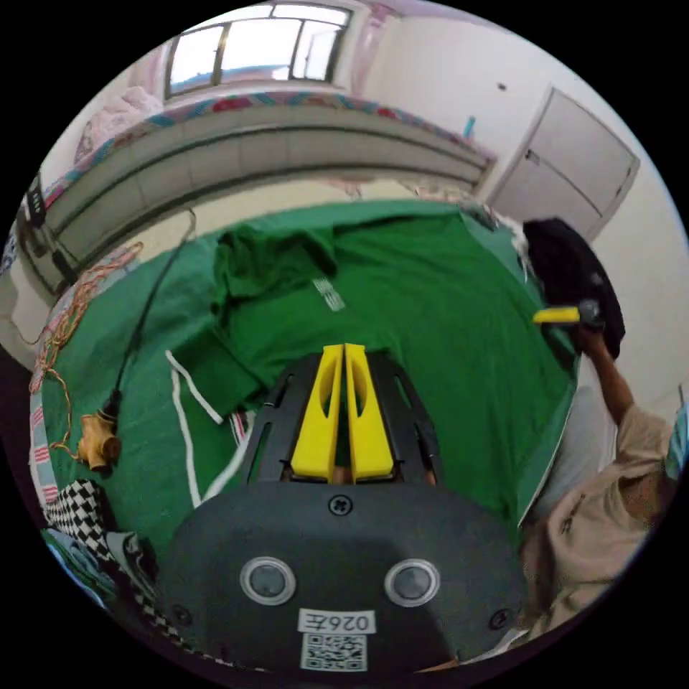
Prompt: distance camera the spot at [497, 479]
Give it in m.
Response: About 0.253 m from the camera.

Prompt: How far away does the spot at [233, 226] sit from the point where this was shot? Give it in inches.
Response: The camera is 15.1 in from the spot at [233, 226].

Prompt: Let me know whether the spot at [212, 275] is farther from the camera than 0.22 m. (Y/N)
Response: Y

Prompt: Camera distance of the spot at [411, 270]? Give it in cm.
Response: Roughly 42.0 cm.

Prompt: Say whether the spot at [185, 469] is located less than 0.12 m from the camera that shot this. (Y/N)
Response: N

